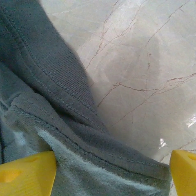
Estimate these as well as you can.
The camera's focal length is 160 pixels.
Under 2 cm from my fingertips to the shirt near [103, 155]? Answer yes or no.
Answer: Yes.
